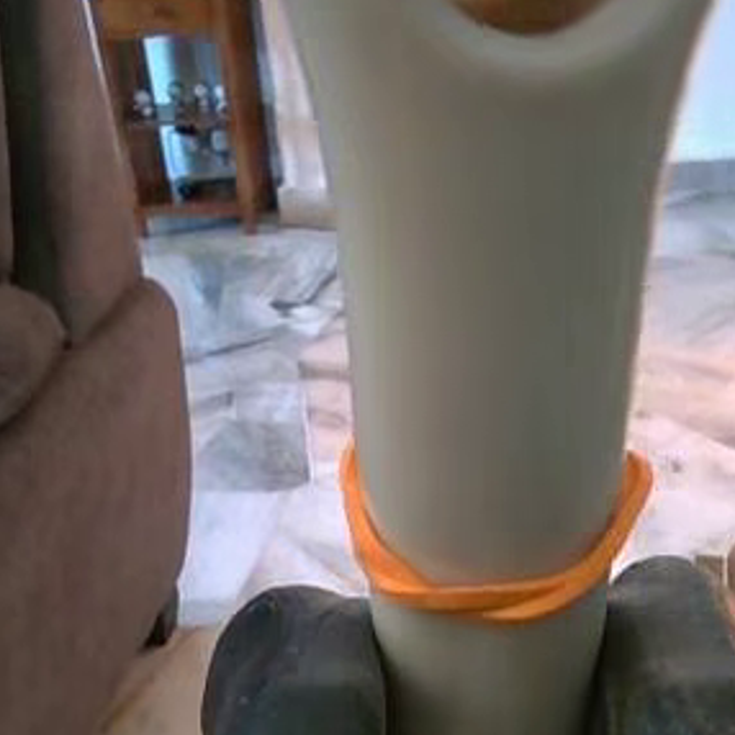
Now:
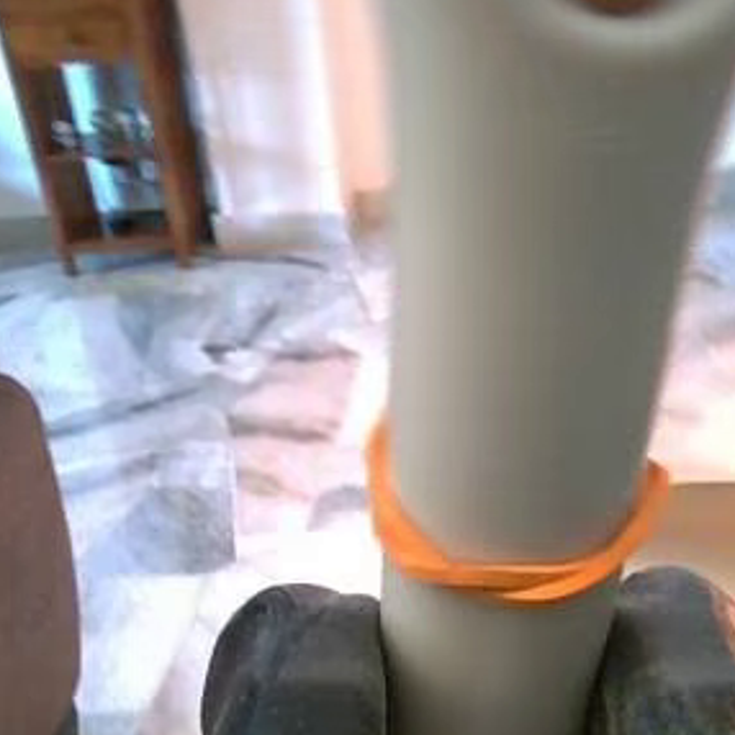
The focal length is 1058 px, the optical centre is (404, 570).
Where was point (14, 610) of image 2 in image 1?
[154, 477]
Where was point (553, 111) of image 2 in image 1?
moved
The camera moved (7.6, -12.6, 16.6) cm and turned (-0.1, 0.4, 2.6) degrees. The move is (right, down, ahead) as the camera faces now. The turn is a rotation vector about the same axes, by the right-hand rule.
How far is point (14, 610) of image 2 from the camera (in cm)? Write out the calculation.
Match in image 1: (154, 477)
Lens distortion: small
Corrected for the turn = (154, 477) rotated by (0.1, -0.4, -2.6) degrees = (142, 487)
Disparity in x = 142 - 14 = 128 px
Pixels from centre = 142 - 404 = -262 px
Depth = (focal length · move right - pixels from centre · move ahead) / disparity = (1058 · 7.6 - (-262) · 16.6) / 128 = (8040.8 - (-4349.2)) / 128 = 12390 / 128 = 96.8 cm
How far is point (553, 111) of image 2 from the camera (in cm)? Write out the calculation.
Match in image 1: it moved, so can't triangulate
Depth ≈ 6.1 cm
